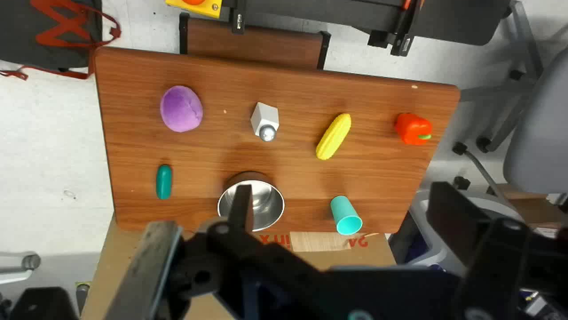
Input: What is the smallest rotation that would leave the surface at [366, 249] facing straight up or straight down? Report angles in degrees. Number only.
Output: 77
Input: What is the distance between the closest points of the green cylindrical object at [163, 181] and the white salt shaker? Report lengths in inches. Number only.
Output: 6.5
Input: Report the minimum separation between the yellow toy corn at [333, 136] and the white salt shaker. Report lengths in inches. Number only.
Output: 3.7
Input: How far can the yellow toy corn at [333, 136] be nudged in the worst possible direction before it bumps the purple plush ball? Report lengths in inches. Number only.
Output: 8.1
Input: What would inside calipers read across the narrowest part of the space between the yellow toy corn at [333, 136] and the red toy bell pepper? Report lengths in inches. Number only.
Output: 3.5
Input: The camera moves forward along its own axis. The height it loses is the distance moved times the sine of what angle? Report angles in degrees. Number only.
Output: 55
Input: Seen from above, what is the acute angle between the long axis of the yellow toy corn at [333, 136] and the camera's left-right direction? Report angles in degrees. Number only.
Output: 61
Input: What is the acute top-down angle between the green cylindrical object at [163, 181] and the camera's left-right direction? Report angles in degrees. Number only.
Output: 80
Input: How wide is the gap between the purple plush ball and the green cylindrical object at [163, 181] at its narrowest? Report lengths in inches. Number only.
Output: 4.0
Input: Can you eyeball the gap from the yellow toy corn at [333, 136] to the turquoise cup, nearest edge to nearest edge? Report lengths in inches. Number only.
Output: 4.8
